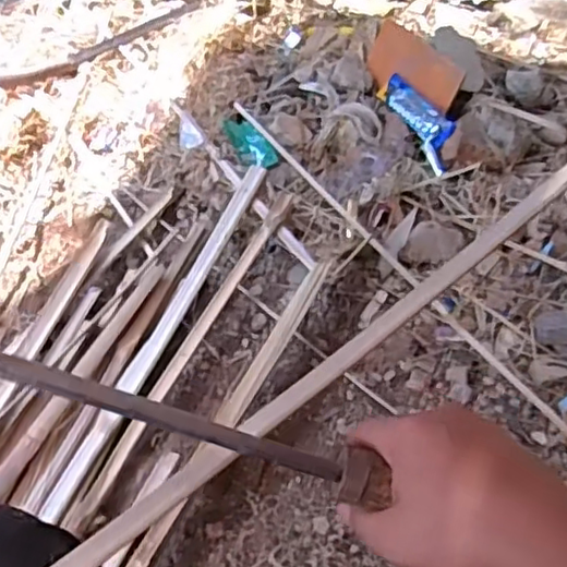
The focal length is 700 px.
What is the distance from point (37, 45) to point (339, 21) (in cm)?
56.0

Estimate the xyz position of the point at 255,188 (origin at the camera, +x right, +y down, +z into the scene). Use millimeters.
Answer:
(-42, -144, 1064)

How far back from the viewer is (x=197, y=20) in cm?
129.6

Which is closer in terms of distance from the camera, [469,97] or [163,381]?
[163,381]

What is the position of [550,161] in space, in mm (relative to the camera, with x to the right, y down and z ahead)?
(411, -187, 1078)

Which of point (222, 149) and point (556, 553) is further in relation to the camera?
point (222, 149)

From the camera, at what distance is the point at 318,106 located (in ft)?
3.781

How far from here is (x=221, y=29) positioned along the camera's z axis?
1.282 metres

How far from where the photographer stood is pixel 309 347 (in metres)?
0.952

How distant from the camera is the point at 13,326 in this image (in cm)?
102.0

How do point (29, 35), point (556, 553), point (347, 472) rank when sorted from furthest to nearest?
point (29, 35) → point (347, 472) → point (556, 553)

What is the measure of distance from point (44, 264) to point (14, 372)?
0.780 meters

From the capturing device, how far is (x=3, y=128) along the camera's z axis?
3.970ft

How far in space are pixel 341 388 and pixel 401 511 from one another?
57.1 cm

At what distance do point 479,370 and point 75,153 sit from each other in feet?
2.450

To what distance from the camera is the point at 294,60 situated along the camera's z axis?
1246 millimetres

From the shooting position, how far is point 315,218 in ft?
3.466

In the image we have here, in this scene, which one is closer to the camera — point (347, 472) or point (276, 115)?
point (347, 472)

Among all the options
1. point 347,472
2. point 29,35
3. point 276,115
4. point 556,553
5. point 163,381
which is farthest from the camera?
point 29,35

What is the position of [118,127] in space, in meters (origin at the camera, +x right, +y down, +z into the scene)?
(-0.279, -0.264, 1.203)

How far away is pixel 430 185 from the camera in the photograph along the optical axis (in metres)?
1.050

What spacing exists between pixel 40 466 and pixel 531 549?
685 millimetres

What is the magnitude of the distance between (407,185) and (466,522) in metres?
0.783
